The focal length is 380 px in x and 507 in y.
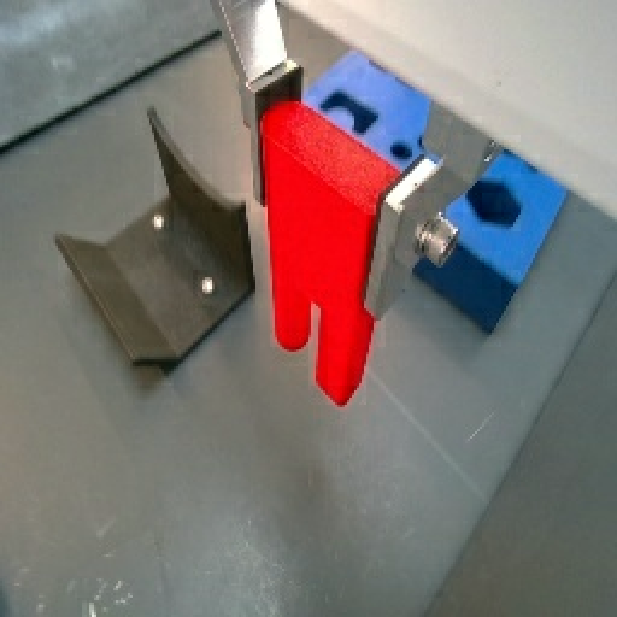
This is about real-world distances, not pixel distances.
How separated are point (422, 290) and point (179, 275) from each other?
20.7cm

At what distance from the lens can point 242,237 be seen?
0.28 m

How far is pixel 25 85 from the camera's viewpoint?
40.4cm

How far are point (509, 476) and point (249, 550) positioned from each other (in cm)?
17.2

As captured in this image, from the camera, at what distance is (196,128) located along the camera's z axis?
16.42 inches

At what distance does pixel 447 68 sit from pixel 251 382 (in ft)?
0.78

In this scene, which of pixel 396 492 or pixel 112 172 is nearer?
pixel 396 492

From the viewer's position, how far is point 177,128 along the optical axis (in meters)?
0.42

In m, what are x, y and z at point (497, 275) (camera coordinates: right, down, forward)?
(0.141, -0.019, 0.270)

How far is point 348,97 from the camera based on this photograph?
14.19 inches

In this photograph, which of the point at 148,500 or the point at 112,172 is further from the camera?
the point at 112,172

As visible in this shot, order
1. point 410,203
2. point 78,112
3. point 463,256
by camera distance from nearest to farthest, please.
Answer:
1. point 410,203
2. point 463,256
3. point 78,112

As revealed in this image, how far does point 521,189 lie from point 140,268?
32.0cm

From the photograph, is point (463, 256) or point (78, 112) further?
point (78, 112)

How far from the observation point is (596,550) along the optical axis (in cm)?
18.7

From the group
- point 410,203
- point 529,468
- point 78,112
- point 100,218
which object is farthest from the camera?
point 78,112

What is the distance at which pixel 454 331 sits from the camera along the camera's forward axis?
0.30 metres

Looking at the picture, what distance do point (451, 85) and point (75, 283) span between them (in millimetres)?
339

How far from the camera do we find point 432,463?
0.26m

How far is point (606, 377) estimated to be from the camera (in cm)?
25.4

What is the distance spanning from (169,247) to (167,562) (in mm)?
192

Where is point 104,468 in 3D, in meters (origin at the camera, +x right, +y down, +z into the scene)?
(-0.134, 0.081, 0.256)

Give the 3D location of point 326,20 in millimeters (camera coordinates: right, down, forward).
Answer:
(6, -51, 88)
